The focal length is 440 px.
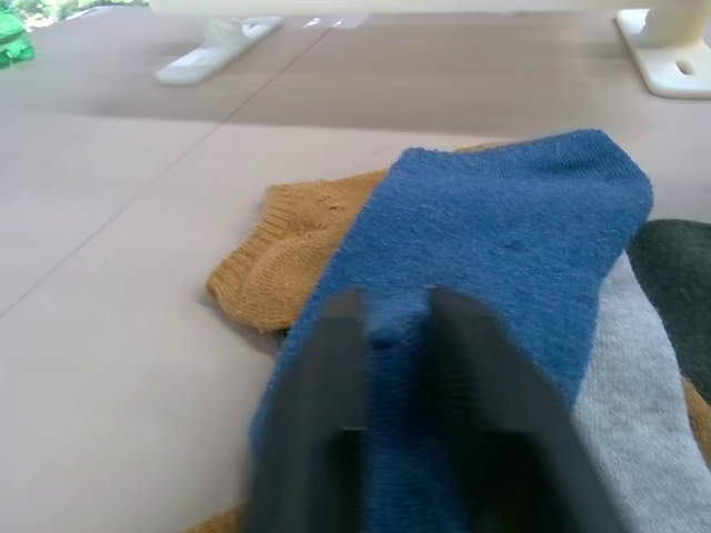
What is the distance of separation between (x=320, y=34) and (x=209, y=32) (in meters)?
0.105

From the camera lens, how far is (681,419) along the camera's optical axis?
92 millimetres

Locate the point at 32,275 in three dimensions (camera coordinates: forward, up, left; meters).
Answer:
(0.191, -0.003, 0.143)

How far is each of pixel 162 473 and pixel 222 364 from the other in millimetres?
36

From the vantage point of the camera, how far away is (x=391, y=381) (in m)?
0.090

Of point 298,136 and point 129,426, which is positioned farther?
point 298,136

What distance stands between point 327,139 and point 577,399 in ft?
0.657

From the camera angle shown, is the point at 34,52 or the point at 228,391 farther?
the point at 34,52

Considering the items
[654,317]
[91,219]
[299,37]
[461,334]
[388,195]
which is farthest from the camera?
[299,37]

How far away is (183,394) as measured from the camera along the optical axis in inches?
5.41

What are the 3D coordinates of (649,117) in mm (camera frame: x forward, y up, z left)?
(240, 84, -163)

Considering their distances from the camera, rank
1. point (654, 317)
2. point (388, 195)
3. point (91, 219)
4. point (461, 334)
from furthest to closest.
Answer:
point (91, 219), point (388, 195), point (654, 317), point (461, 334)

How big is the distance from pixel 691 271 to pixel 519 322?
0.078m

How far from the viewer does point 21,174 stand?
0.865ft

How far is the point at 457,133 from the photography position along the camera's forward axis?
24.1 cm

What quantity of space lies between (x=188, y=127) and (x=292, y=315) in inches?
8.08

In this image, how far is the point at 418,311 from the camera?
9.9 cm

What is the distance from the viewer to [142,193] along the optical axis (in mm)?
232

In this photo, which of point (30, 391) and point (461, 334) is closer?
point (461, 334)

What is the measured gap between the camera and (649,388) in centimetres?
9.7

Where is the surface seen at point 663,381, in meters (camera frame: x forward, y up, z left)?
(0.097, -0.026, -0.069)

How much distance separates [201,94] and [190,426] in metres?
0.277

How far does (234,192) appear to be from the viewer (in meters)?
0.221
